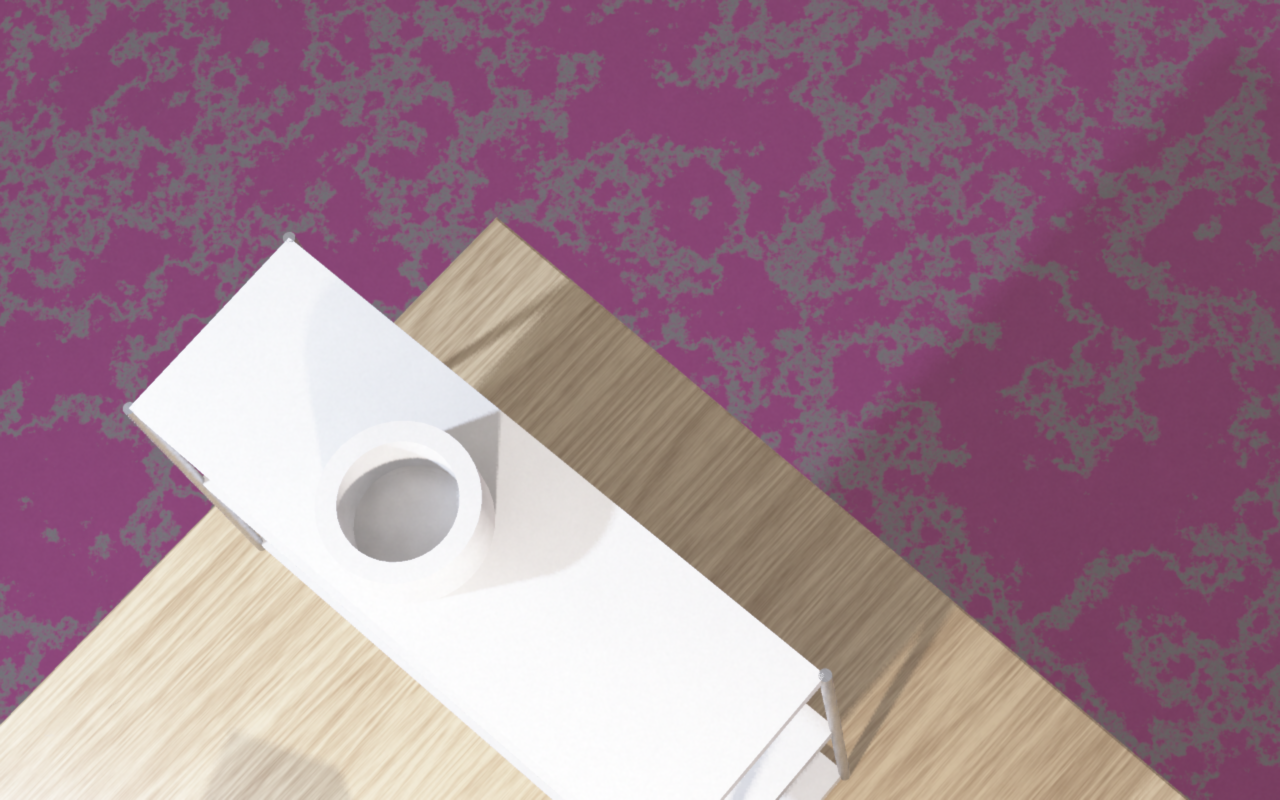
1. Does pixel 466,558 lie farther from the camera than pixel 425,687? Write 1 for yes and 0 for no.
0
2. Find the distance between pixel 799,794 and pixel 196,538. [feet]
1.7ft
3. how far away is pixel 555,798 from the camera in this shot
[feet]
5.8ft
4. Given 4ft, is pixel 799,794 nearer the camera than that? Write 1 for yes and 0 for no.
0
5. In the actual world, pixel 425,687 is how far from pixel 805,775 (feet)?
0.9ft
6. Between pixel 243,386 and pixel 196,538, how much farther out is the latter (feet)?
1.1ft
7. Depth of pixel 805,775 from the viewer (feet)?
5.8ft
